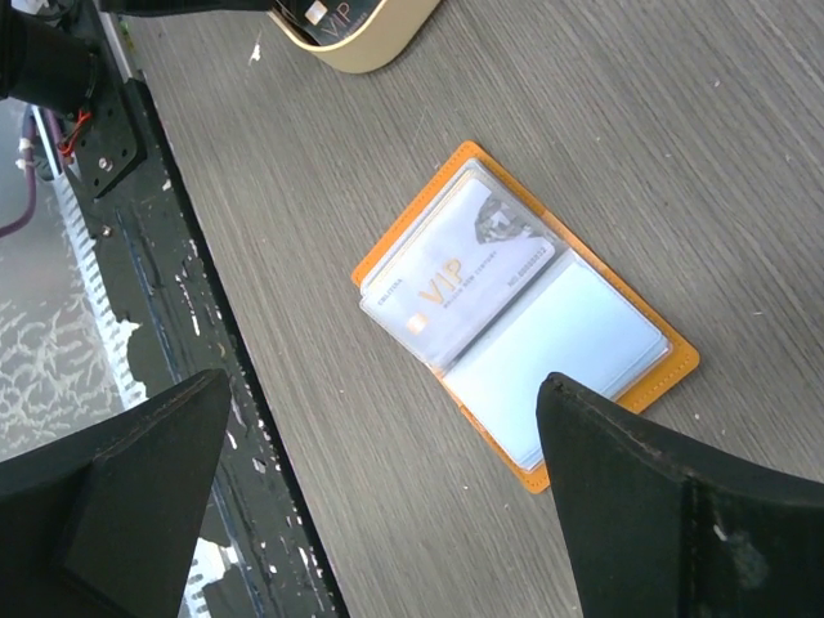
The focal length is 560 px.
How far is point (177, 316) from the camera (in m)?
0.412
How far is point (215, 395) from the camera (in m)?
0.140
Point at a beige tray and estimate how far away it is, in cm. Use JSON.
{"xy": [367, 50], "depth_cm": 30.2}
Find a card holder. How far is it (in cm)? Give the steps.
Position in the image: (572, 296)
Edge pixels: (439, 378), (587, 248)
Size in the image = √((587 − 439)² + (378 − 248)²) = 197 px
True size ≈ 9.9 cm
Distance = focal length × true size / size in the image = 560 × 9.9 / 197 = 28.1 cm
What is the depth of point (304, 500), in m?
0.359
